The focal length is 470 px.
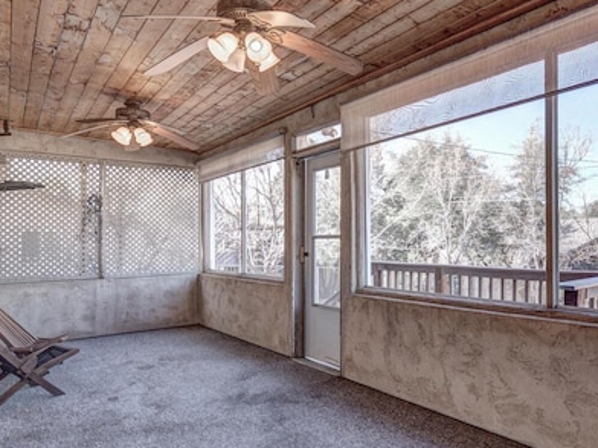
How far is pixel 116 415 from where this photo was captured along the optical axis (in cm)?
321

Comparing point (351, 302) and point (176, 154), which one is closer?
point (351, 302)

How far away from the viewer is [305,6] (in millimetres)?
2472

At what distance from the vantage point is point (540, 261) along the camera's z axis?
109 inches

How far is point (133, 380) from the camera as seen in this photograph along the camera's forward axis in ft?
13.0

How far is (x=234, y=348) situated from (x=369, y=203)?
226cm

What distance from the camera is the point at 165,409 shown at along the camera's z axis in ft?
10.7

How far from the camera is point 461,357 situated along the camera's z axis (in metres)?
2.75

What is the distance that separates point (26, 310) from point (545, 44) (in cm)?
558

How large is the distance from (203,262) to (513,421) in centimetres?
467

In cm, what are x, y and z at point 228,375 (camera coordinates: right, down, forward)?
(-55, 122, 397)

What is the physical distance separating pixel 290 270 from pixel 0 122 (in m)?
3.51

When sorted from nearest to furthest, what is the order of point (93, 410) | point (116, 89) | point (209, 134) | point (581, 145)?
point (581, 145)
point (93, 410)
point (116, 89)
point (209, 134)

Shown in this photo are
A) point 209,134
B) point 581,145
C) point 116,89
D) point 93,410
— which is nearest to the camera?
point 581,145

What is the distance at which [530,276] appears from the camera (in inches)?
122

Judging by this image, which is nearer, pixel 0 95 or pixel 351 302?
pixel 351 302

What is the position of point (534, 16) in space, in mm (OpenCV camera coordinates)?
(1225, -1083, 2291)

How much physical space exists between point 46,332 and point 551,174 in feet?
17.7

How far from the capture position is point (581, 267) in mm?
2333

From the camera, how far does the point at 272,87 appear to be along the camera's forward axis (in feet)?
8.80

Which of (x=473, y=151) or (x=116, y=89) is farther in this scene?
(x=116, y=89)

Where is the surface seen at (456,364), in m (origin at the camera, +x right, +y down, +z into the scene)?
(0.96, 0.85, 2.78)

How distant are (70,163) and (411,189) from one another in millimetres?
4018
